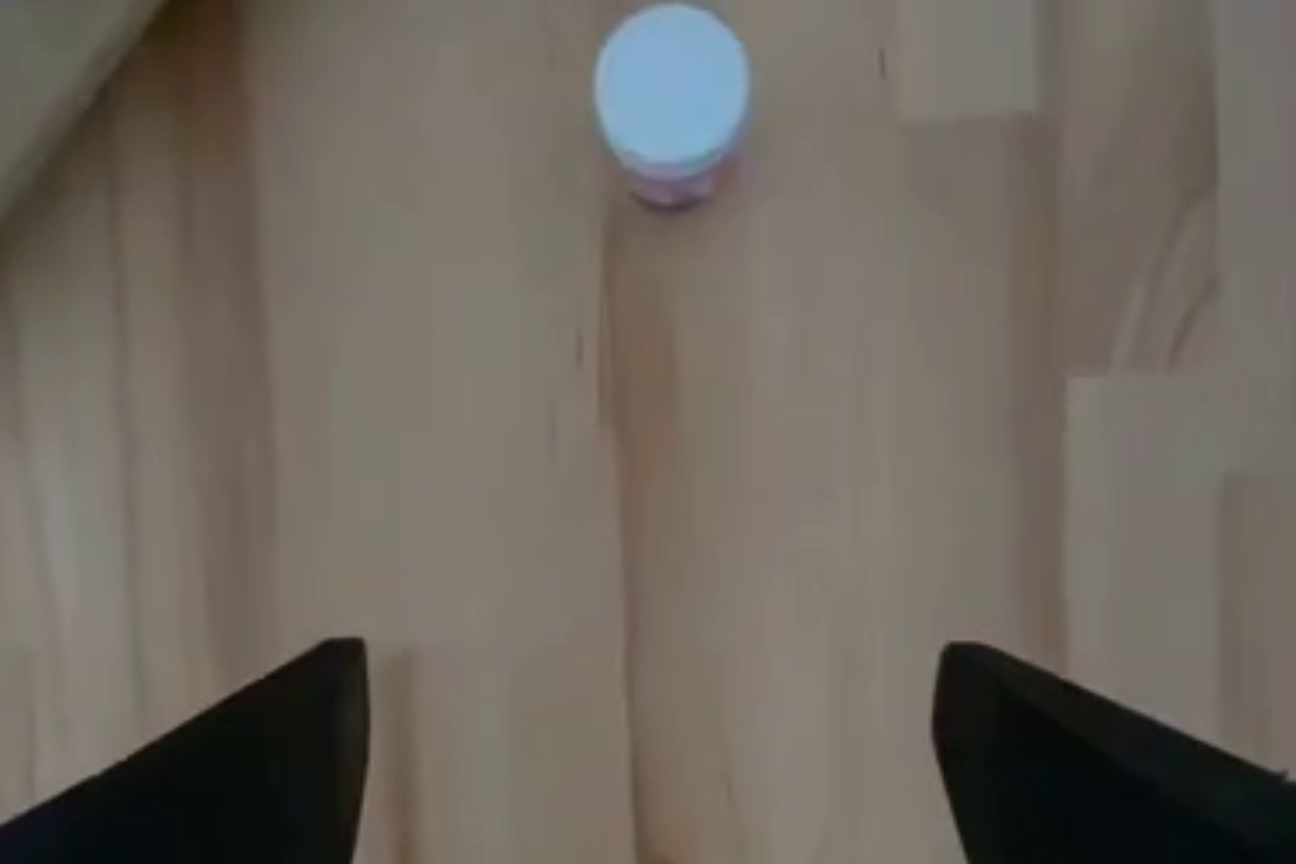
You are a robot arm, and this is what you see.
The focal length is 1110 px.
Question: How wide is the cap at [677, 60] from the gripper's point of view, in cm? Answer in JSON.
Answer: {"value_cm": 3.8}

